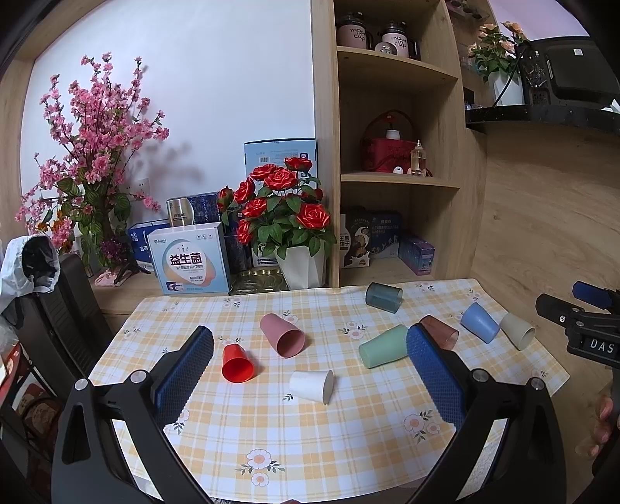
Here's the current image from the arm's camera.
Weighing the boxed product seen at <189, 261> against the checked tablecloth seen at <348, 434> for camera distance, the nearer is the checked tablecloth.
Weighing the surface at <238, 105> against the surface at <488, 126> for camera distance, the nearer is the surface at <488, 126>.
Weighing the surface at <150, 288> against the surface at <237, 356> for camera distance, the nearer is the surface at <237, 356>.
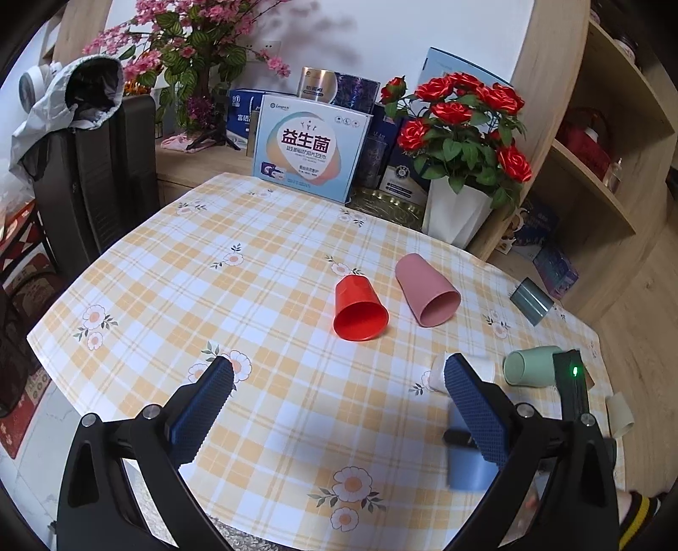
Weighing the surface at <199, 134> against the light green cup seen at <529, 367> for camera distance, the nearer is the light green cup seen at <529, 367>.
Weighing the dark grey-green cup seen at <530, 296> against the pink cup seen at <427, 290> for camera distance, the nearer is the pink cup.
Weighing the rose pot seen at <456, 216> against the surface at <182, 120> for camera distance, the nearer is the rose pot seen at <456, 216>.
